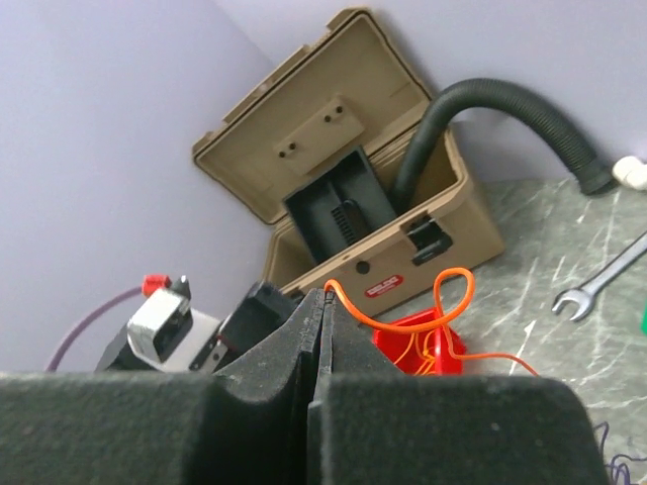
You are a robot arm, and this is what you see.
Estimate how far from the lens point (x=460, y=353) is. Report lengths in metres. 0.635 metres.
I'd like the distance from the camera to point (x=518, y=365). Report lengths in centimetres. 57.5 centimetres.
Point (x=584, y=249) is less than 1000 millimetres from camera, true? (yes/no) Yes.
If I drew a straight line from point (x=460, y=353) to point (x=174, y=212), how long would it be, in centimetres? 59.1 centimetres.
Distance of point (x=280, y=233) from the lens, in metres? 0.958 metres.
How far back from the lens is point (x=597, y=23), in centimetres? 50.8 centimetres.
